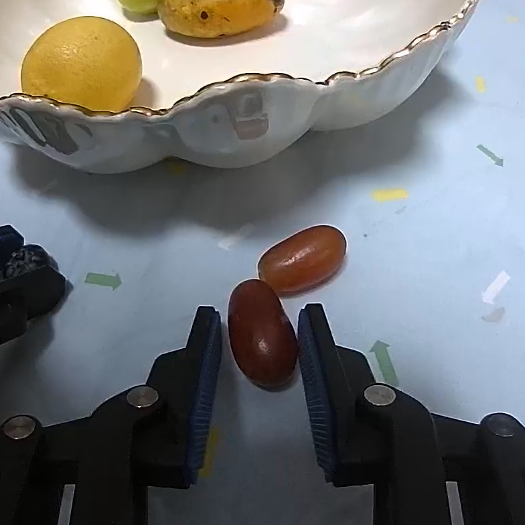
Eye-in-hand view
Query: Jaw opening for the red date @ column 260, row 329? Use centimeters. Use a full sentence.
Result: Measured across, the red date @ column 260, row 329 comes to 1.8 centimeters.
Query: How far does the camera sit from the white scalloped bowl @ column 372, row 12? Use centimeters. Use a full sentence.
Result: The distance from the camera to the white scalloped bowl @ column 372, row 12 is 22.5 centimeters.
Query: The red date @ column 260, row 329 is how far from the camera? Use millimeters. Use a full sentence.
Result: Seen from the camera, the red date @ column 260, row 329 lies at a depth of 112 millimeters.
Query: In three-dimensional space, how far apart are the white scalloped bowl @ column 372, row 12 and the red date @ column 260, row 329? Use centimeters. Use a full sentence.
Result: The real-world distance between the white scalloped bowl @ column 372, row 12 and the red date @ column 260, row 329 is approximately 20.3 centimeters.
